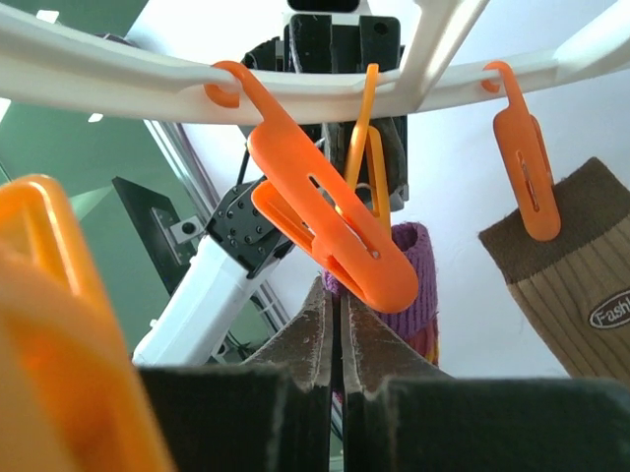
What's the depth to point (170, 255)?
73.2 centimetres
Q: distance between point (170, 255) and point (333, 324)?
67.6 centimetres
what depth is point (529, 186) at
18.0 centimetres
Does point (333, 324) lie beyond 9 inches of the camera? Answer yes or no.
no
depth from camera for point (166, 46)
73.4 centimetres
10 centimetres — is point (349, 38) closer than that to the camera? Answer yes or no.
no
